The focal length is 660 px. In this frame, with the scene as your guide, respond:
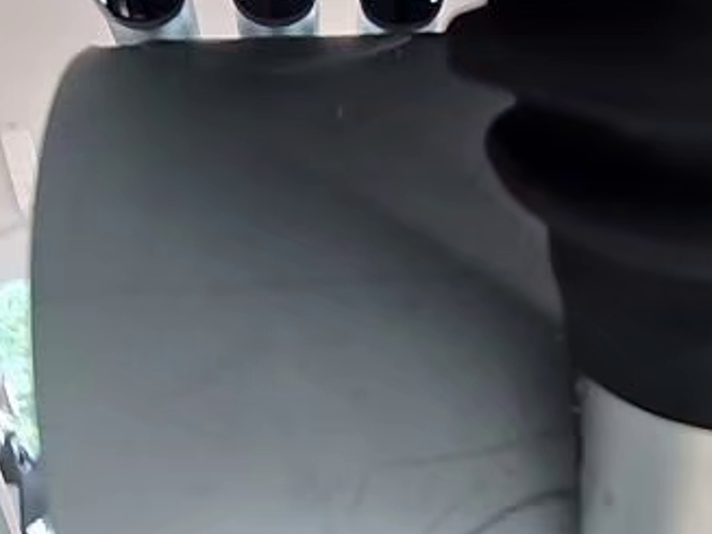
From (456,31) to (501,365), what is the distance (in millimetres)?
39

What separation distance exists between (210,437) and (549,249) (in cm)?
4.5

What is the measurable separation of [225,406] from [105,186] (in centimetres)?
3.1

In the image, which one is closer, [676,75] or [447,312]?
[676,75]

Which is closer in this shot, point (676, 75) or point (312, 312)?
point (676, 75)

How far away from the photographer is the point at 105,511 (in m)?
0.084

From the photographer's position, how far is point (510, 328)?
7.8cm

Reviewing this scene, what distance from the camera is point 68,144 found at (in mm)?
86

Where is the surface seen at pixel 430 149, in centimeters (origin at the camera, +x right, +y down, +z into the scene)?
(1.0, -1.5, 8.2)

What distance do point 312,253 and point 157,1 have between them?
0.061m

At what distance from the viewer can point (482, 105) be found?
0.269ft

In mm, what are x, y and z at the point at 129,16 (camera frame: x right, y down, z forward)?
(-39, -43, 113)

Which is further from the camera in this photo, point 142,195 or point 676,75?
point 142,195

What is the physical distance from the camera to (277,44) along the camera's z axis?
0.093 metres

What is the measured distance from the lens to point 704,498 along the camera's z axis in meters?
0.068

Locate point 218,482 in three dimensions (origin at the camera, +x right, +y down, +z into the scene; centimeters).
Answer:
(-1.6, 2.5, 8.2)

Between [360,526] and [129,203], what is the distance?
4.9cm

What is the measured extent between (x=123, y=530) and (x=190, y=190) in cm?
4.2

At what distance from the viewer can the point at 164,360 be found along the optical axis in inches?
3.16

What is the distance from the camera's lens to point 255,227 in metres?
0.081

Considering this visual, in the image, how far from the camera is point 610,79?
0.168 feet
